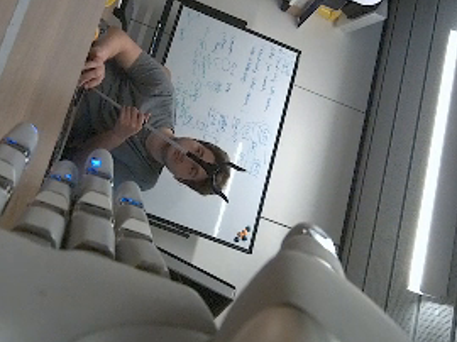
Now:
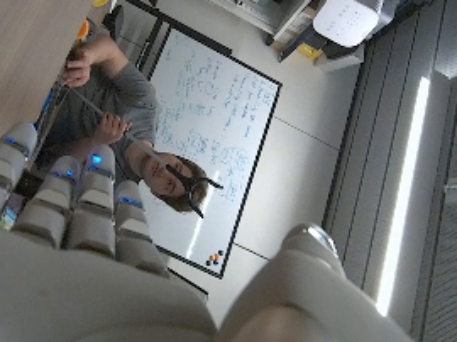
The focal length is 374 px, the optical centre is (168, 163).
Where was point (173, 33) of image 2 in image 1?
[185, 10]
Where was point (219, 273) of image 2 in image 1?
[248, 248]
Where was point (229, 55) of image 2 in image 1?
[244, 27]
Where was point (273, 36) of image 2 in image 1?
[289, 1]
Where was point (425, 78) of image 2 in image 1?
[454, 31]
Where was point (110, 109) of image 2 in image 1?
[128, 100]
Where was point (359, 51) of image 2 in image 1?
[382, 8]
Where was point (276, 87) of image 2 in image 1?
[295, 55]
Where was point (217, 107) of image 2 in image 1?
[235, 82]
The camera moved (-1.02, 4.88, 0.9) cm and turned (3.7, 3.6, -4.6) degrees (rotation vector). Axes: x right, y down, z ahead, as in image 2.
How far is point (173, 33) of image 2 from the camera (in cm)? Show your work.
In image 1: (185, 10)
Lens distortion: small, but non-square pixels can throw off triangulation
Depth ≈ 244.4 cm
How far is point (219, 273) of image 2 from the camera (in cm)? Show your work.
In image 1: (248, 248)
Lens distortion: small, but non-square pixels can throw off triangulation
Depth ≈ 228.6 cm
